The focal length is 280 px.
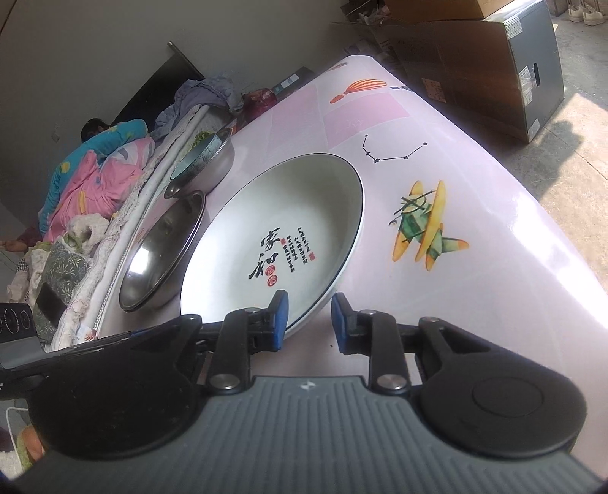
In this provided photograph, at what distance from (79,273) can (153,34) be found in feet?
5.792

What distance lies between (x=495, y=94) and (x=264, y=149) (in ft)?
2.431

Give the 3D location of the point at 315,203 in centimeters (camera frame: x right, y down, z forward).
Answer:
(0.5, -2.3, 21.5)

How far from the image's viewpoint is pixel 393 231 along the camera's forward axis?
0.188 metres

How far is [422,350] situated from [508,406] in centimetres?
3.9

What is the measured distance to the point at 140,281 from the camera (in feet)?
1.250

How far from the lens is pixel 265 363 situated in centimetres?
17.9

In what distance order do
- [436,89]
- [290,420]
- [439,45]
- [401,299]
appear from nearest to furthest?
[290,420], [401,299], [439,45], [436,89]

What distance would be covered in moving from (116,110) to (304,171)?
2.344 m

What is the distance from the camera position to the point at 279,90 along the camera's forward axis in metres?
0.853

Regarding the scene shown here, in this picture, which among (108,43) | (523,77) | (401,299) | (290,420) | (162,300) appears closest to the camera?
(290,420)

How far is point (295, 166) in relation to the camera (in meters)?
0.229

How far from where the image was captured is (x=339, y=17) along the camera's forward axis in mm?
1466

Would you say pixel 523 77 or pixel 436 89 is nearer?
pixel 523 77

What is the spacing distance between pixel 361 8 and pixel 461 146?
162.3 cm

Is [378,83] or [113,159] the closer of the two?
[378,83]

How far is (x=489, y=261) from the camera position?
13.5 centimetres

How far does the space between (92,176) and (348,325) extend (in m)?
1.228

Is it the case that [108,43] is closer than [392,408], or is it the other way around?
[392,408]

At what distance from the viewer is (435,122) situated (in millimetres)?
252

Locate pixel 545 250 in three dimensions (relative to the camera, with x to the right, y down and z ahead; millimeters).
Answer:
(134, 10, 119)

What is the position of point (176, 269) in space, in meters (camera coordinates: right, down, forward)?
(-0.141, 0.039, 0.282)

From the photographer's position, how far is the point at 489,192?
0.164 m
